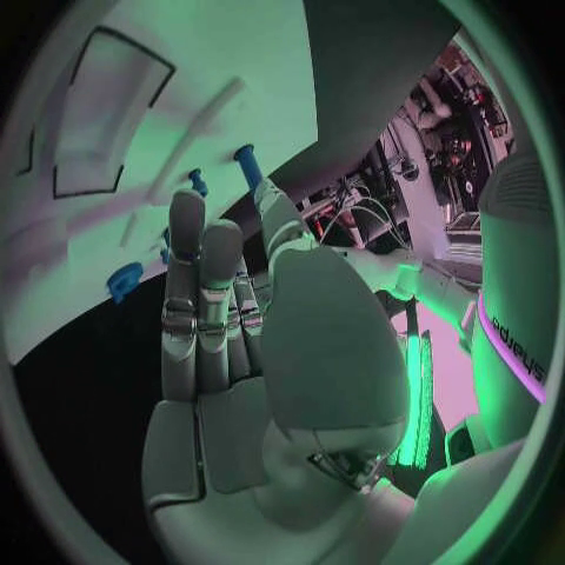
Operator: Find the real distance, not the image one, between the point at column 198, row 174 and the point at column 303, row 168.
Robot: About 0.234 metres
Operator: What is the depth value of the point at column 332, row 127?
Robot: About 0.180 metres
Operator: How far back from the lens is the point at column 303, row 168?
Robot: About 0.286 metres
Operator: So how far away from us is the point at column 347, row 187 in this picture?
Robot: About 1.040 metres
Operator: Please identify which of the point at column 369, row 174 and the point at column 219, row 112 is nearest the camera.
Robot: The point at column 219, row 112
